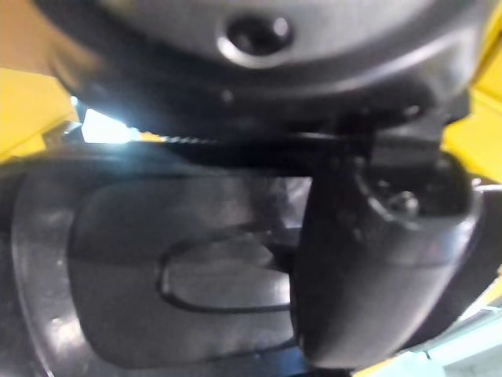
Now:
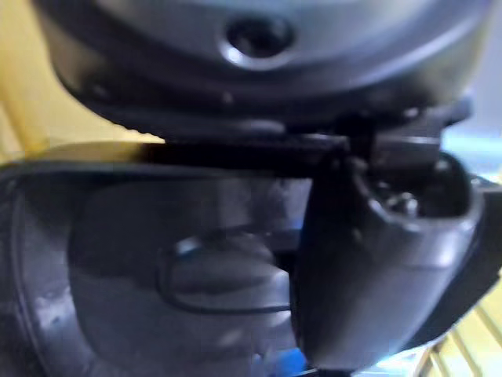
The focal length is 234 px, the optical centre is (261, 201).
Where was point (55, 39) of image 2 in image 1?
on the gripper
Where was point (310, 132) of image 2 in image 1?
on the gripper
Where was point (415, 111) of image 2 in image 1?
on the gripper
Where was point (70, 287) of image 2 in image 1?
moved
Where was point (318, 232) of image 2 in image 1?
on the gripper
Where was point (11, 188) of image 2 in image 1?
on the gripper
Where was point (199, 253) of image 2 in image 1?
moved
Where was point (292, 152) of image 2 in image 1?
on the gripper
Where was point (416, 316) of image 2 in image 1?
on the gripper
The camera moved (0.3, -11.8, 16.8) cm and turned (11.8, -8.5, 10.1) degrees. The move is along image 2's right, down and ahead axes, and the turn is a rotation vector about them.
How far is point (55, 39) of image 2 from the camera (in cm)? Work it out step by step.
In image 1: it moves with the camera, so can't triangulate
Depth by eye ~ 3.9 cm
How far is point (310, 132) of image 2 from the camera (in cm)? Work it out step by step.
In image 1: it moves with the camera, so can't triangulate
Depth by eye ~ 5.2 cm
